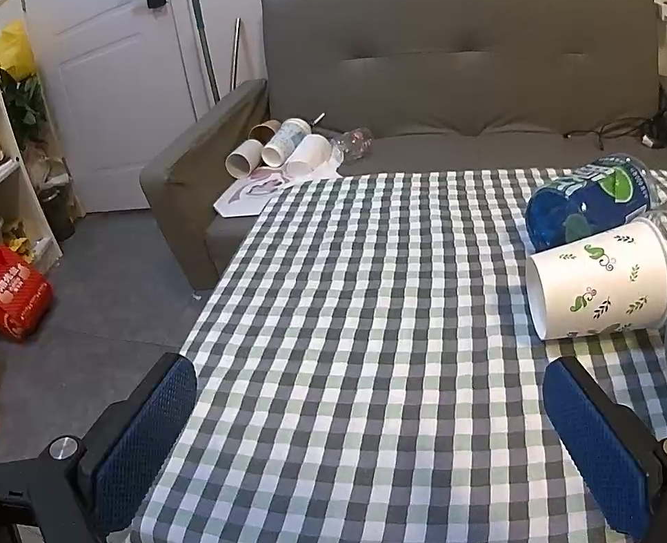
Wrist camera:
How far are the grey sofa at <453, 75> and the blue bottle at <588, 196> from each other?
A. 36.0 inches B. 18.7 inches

A. 36.0 inches

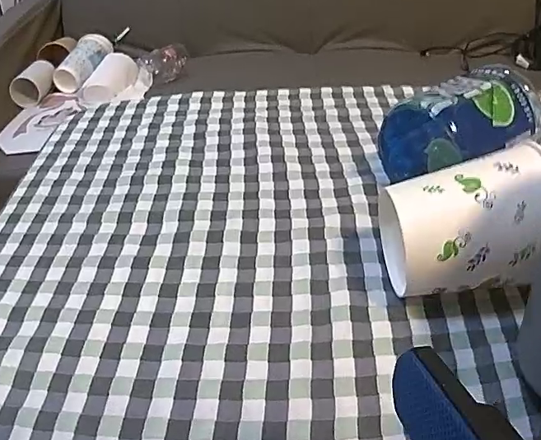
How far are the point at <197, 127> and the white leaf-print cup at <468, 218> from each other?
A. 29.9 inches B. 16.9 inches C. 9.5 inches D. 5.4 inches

C. 9.5 inches

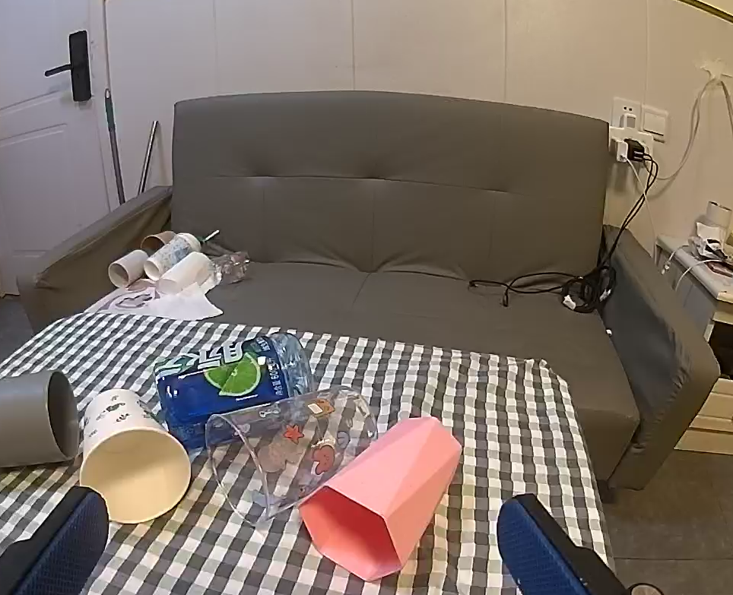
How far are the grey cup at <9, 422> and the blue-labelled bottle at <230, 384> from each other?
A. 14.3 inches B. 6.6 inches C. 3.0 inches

B. 6.6 inches

